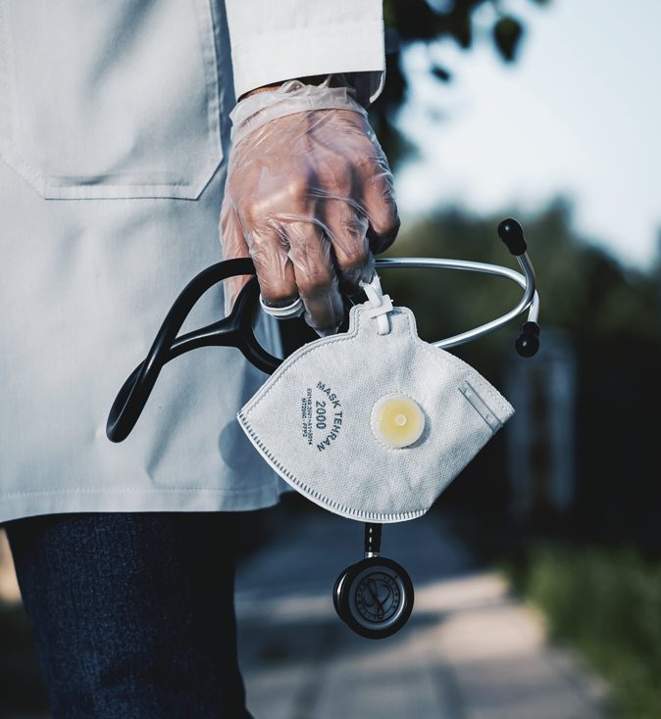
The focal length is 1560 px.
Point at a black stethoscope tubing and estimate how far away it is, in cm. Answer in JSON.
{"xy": [192, 340], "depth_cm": 84.5}
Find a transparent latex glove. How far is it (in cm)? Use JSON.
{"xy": [309, 209], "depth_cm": 82.9}
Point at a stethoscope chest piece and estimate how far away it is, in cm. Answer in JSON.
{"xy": [374, 592], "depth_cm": 85.9}
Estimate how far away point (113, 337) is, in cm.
90.6
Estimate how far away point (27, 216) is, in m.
0.900
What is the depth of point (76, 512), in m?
0.892
